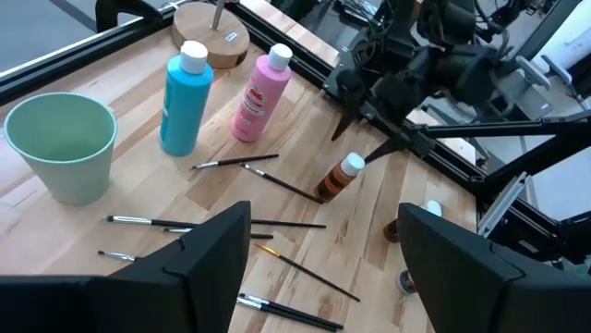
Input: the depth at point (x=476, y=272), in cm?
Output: 6.5
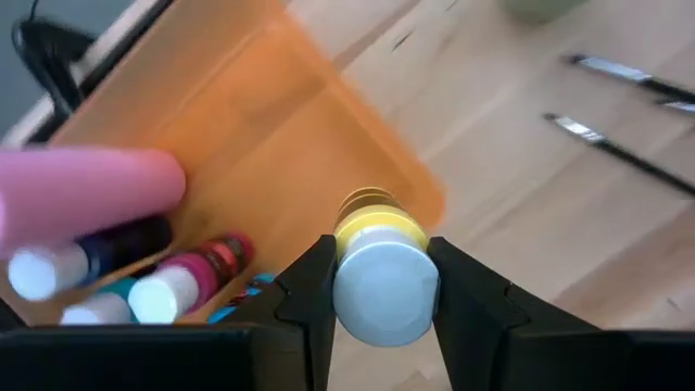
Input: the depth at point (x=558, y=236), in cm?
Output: 24.8
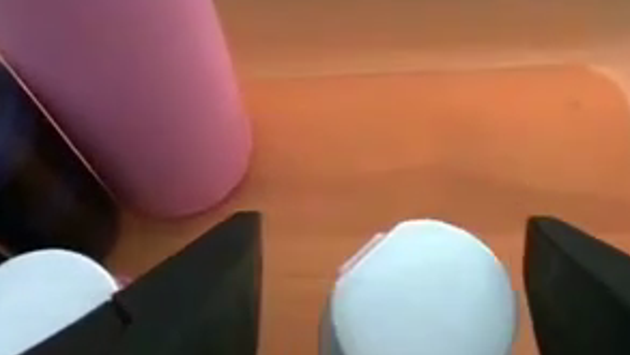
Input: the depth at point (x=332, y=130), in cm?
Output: 22.8
